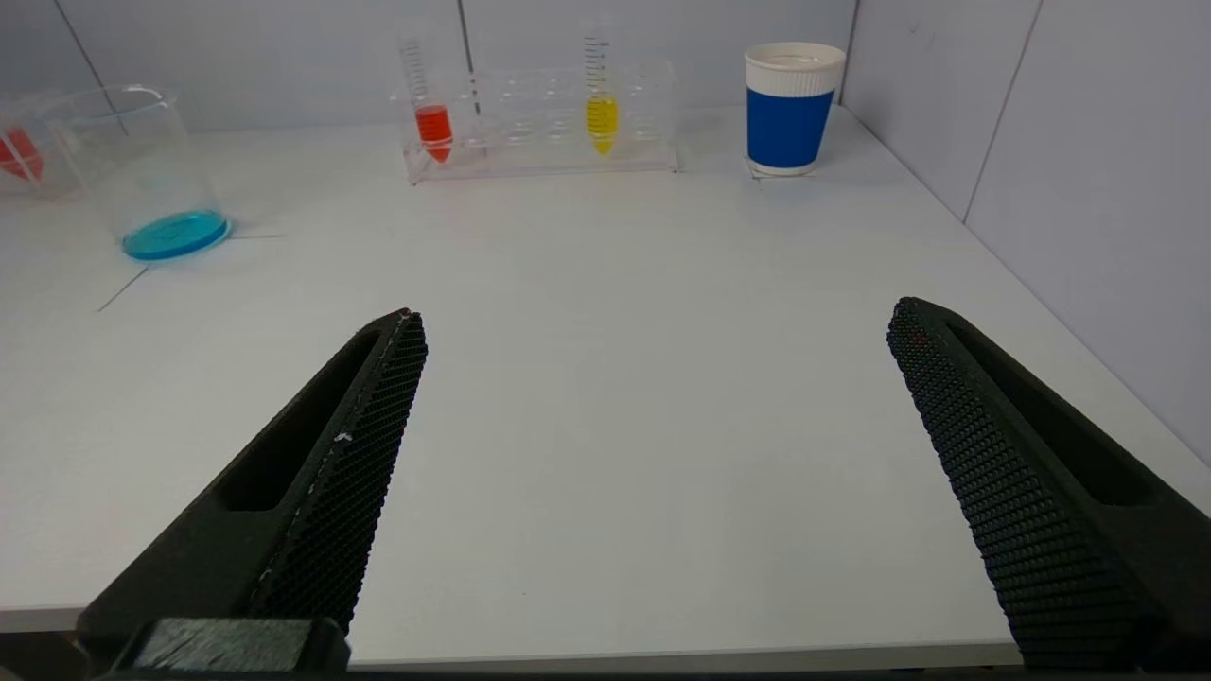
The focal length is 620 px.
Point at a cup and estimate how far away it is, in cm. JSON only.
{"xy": [792, 69], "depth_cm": 45.9}
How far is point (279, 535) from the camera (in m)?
0.073
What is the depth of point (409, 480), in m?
0.276
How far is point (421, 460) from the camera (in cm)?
28.6
